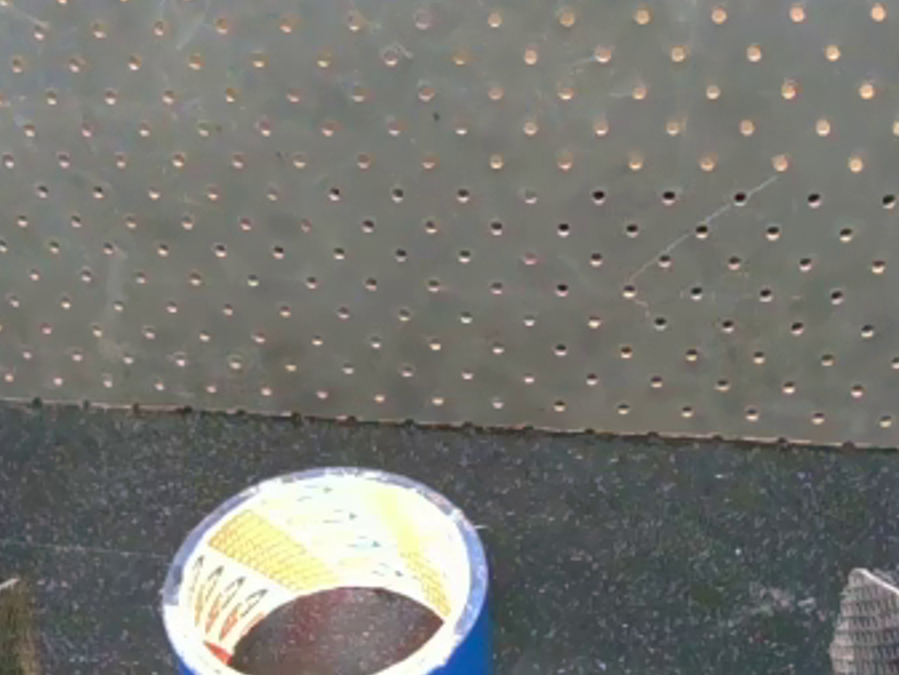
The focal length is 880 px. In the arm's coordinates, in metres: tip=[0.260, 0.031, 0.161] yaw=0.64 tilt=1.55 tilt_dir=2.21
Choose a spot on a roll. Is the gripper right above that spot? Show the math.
Roll: at (334, 617)
Where the gripper would land: below the picture
Offset right in the picture ≈ -0.045 m
Offset up in the picture ≈ 0.134 m
Picture right, in the arm's axes = (cos(yaw), sin(yaw)) = (cos(0.64), sin(0.64)) = (0.802, 0.597)
Picture up, in the arm's axes = (-sin(yaw), cos(yaw)) = (-0.597, 0.802)
Move = offset right * picture right + offset up * picture up = -0.045 * (0.802, 0.597) + 0.134 * (-0.597, 0.802) = (-0.116, 0.081) m
Target = tip + move = (0.260, 0.031) + (-0.116, 0.081) = (0.144, 0.112) m
Length of the move = sqrt((-0.116)^2 + 0.081^2) = 0.141 m
Lined up (within 0.02 m)? 0.141 >= 0.02, so no
